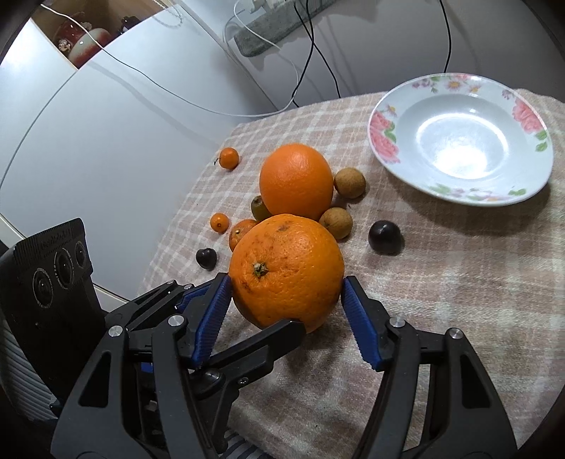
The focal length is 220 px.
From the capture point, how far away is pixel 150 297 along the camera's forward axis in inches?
5.59

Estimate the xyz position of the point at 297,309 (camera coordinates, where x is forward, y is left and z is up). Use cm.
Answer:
(9.9, -0.6, -4.2)

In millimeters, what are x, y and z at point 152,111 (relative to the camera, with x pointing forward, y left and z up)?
(344, 271, 229)

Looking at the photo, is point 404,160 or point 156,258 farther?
point 156,258

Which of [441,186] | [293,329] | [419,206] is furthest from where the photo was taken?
[419,206]

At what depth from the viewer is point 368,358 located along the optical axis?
0.066 m

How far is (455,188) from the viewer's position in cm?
10.9

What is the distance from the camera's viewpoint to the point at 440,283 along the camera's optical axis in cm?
10.6

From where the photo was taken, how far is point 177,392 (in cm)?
4.1

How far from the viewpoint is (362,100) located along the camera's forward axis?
25.9 cm

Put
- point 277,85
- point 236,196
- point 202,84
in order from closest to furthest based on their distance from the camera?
1. point 236,196
2. point 202,84
3. point 277,85

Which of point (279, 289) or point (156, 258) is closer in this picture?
point (279, 289)

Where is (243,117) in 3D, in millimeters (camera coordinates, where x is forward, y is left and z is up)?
(510, 104, 274)

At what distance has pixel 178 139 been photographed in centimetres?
40.1

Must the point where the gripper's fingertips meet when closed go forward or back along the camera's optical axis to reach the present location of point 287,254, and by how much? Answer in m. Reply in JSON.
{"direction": "back", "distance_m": 0.024}

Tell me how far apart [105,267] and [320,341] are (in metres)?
0.409

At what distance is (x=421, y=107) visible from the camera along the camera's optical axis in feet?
0.555

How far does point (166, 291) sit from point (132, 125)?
0.362 meters

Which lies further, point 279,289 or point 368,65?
point 368,65

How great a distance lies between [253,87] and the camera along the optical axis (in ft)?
1.693

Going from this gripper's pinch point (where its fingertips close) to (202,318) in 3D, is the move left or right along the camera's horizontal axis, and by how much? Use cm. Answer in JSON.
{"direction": "left", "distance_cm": 3.4}

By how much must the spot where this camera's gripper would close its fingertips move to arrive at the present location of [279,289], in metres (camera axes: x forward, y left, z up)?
(-0.029, 0.003, 0.005)

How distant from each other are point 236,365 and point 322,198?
5.14 inches

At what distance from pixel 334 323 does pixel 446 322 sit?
0.075 m

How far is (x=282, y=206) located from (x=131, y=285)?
0.383m

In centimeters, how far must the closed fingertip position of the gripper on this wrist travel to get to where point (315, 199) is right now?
6.9

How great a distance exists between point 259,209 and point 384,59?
1.294 feet
